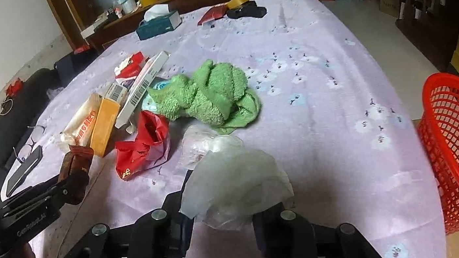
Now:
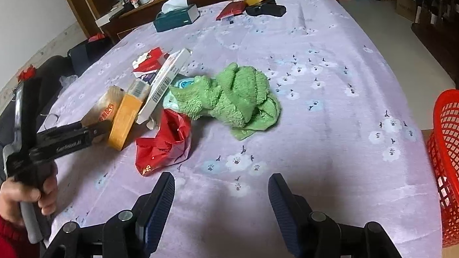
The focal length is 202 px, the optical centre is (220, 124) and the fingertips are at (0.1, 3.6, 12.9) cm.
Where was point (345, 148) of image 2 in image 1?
[331, 139]
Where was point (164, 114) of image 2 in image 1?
[142, 116]
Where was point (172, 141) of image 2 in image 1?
[150, 142]
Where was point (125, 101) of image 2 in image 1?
[103, 106]
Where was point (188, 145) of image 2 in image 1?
[167, 147]
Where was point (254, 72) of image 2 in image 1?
[230, 68]
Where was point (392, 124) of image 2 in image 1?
[379, 111]
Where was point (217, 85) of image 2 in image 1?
[193, 82]
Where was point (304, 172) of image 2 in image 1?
[288, 167]
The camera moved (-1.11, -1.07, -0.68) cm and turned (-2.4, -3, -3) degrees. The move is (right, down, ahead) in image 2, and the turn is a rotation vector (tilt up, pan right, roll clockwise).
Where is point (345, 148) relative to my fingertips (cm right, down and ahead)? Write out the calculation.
Same point in image 1: (331, 139)
Lens distortion: too large to triangulate
Estimated depth ≈ 17.3 cm
Right of the camera ≈ 12.4 cm
Down from the camera ≈ 2.4 cm
From the fingertips = (right, down, depth) - fingertips = (12.4, 2.4, 17.3) - (0.1, 3.6, 12.9) = (12.3, -1.2, 4.4) cm
Is that point where the fingertips would close? no
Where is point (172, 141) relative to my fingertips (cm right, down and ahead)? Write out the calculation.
Same point in image 1: (150, 142)
Lens distortion: too large to triangulate
Estimated depth ≈ 20.6 cm
Right of the camera ≈ -5.1 cm
Down from the camera ≈ 1.8 cm
From the fingertips = (right, down, depth) - fingertips = (-5.1, 1.8, 20.6) - (0.1, 3.6, 12.9) = (-5.2, -1.8, 7.7) cm
Is that point where the fingertips would close? no
